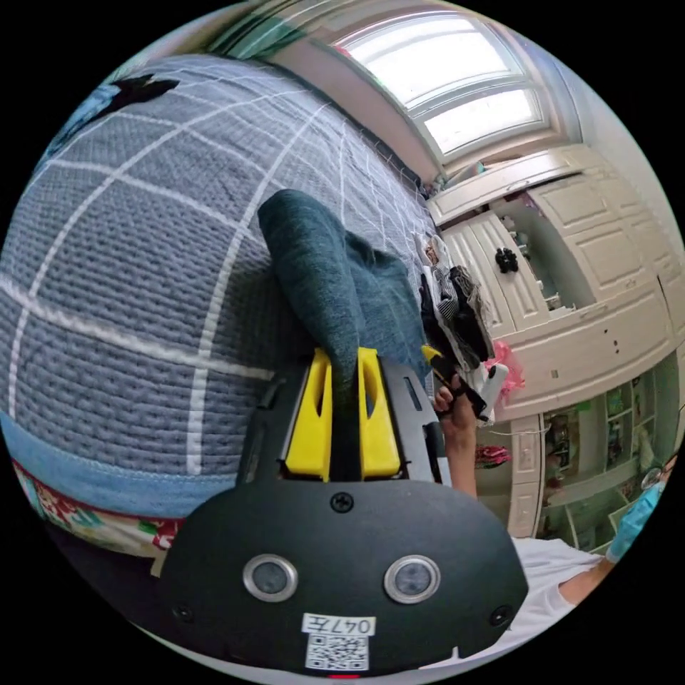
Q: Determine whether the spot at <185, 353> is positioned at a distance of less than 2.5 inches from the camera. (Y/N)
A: N.
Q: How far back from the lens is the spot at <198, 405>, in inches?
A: ~5.1 inches.
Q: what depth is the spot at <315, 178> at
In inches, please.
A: ~14.4 inches.
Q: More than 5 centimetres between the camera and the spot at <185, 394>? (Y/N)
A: Y.
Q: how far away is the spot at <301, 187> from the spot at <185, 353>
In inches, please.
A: ~14.8 inches.
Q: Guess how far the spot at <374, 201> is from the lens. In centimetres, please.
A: ~62.7 centimetres.
